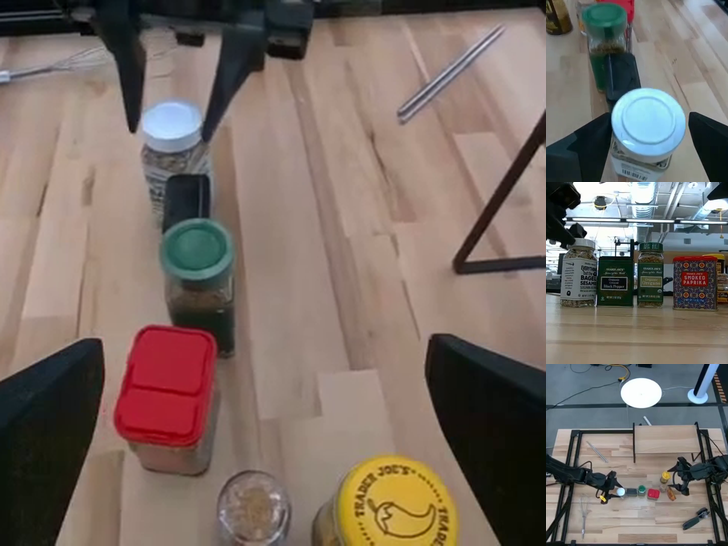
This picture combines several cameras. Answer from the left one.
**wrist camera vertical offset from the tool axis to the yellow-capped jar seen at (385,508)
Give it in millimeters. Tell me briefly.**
Around 107mm down, I think.

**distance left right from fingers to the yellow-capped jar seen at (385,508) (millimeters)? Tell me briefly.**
57mm to the right, more or less.

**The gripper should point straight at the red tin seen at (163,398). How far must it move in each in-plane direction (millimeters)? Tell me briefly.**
Approximately 42mm to the left and 98mm down.

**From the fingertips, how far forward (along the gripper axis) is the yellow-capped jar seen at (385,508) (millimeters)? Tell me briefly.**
Around 60mm forward.

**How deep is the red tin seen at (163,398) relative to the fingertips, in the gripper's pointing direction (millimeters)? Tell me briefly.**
Roughly 126mm ahead of the tips.

